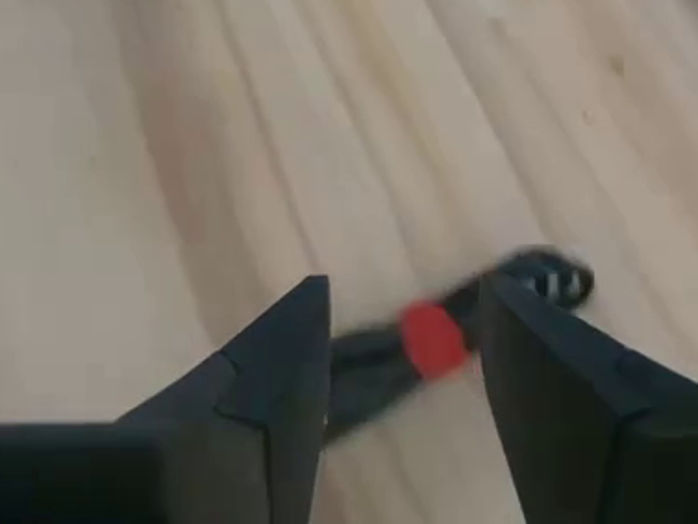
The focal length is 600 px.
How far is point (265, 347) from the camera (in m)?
0.074
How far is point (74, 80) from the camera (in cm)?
27.3
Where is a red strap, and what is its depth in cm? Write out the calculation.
Location: (434, 339)
Edge pixels: (414, 304), (449, 373)
Span in pixels = √((449 - 414)² + (373 - 304)²) = 77 px
Physical span ≈ 2.7 cm
Distance from the camera = focal length × physical span / span in pixels = 600 × 2.7 / 77 = 21.0 cm
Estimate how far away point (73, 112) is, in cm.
26.8
